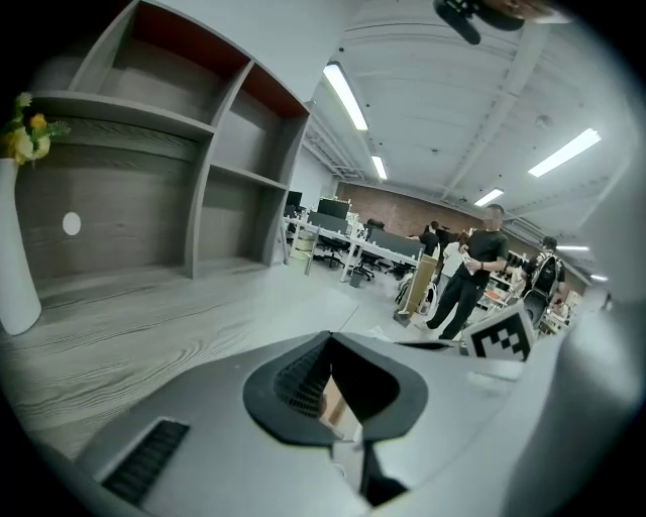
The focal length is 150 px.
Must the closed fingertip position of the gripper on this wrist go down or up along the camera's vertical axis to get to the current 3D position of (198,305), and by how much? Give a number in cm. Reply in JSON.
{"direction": "down", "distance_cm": 3.9}

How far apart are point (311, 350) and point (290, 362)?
1.8 cm

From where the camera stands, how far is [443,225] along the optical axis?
3939mm

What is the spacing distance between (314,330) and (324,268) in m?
2.785

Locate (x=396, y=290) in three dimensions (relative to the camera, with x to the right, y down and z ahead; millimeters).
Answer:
(1465, 667, 2877)

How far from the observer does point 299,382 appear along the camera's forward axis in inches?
2.76

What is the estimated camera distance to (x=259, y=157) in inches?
17.56

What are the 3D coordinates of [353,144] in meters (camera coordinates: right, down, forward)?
(0.719, -2.720, 3.139)

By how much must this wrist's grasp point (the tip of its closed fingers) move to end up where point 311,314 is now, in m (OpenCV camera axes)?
(-0.036, 0.075, 0.219)

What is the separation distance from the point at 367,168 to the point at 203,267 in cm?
492.5

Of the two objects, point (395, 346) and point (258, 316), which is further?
point (258, 316)

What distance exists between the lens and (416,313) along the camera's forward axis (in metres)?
2.066

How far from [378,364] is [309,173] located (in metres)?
4.858

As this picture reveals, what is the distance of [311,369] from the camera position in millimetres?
80

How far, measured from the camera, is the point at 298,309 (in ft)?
1.094

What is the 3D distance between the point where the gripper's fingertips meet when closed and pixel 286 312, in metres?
0.229

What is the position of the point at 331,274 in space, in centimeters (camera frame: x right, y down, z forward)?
(14.4, 31.5, 284.3)

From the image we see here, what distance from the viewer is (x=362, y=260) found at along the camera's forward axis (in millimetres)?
3447

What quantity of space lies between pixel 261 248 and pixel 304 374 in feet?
1.689

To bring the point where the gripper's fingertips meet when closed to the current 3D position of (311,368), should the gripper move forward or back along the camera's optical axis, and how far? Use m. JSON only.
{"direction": "back", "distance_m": 0.030}

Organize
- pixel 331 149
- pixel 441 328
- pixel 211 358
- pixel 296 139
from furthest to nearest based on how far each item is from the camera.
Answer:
pixel 331 149
pixel 441 328
pixel 296 139
pixel 211 358

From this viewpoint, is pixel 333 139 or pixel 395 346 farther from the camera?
pixel 333 139

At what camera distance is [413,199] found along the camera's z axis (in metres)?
4.175

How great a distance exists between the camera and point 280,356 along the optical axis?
0.071 meters

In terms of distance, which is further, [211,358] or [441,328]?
[441,328]

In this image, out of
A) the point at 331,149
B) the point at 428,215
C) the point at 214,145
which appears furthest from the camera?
the point at 428,215

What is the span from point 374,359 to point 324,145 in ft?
15.141
